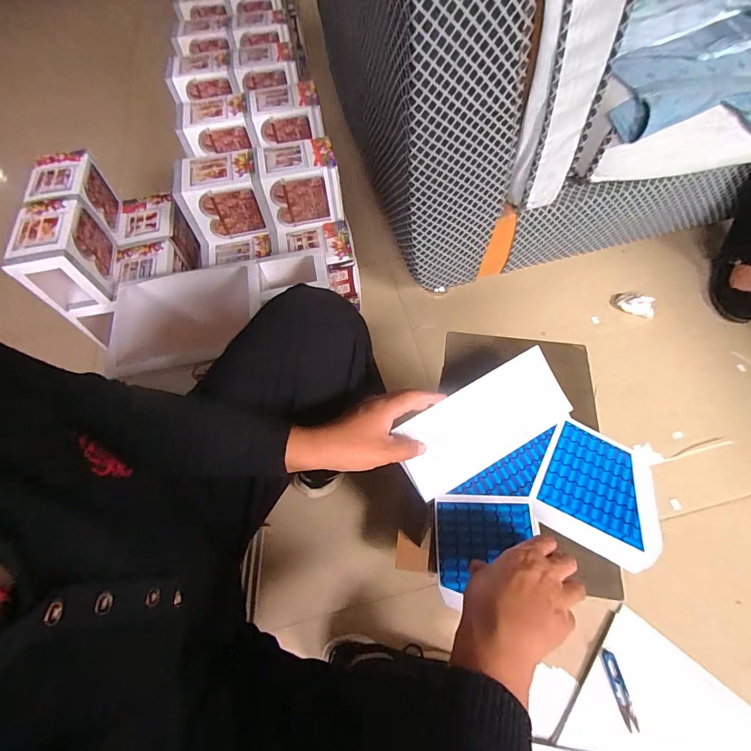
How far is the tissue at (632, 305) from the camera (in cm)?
97.2
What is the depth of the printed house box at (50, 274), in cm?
73.4
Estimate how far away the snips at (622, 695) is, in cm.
62.7
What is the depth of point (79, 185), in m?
0.739
